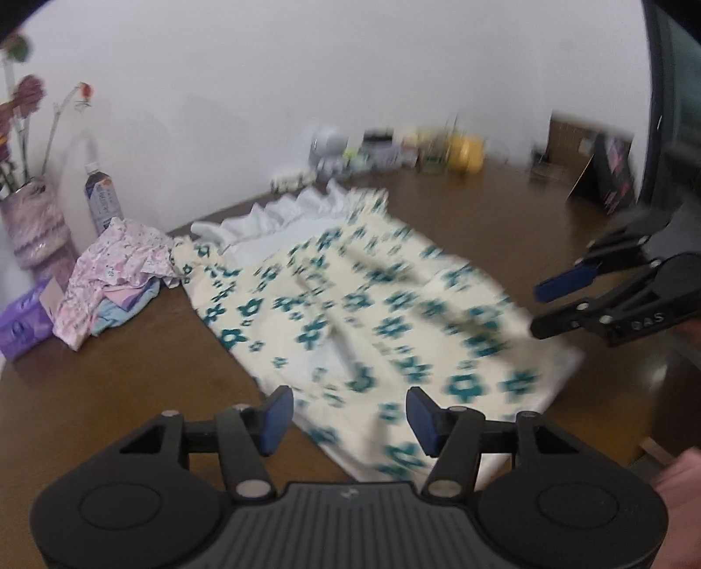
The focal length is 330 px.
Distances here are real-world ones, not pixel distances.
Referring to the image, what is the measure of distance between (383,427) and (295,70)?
78.1 cm

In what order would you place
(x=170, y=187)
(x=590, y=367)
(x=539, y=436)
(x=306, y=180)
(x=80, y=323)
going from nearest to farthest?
(x=539, y=436)
(x=590, y=367)
(x=80, y=323)
(x=170, y=187)
(x=306, y=180)

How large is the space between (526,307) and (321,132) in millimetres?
625

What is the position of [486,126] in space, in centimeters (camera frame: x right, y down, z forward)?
(51.1, -71.4, 99.9)

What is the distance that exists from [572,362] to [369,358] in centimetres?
18.6

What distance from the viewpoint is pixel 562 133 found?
1.006 metres

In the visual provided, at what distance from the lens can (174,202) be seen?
0.613 meters

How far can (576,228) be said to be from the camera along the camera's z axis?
45.8 cm

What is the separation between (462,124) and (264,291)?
89.1 centimetres

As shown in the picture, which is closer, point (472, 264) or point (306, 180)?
point (472, 264)

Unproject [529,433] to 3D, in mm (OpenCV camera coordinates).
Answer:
(51, 34, 78)

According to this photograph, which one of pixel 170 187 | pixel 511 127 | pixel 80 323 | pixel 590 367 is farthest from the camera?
pixel 511 127

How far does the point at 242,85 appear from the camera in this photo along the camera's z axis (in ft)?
1.845

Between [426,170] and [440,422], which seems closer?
[440,422]

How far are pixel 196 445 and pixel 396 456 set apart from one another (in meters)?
0.143

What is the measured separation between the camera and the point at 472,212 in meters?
0.516

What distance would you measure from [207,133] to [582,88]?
1571mm

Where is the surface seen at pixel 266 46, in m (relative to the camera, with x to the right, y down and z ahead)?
(-0.191, -0.615, 0.534)

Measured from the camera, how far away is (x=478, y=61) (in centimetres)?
83.0

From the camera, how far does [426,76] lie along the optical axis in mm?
785

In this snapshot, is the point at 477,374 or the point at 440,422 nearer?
the point at 440,422

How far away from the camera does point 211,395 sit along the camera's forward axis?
0.260 metres

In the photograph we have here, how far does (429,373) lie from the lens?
0.251 metres
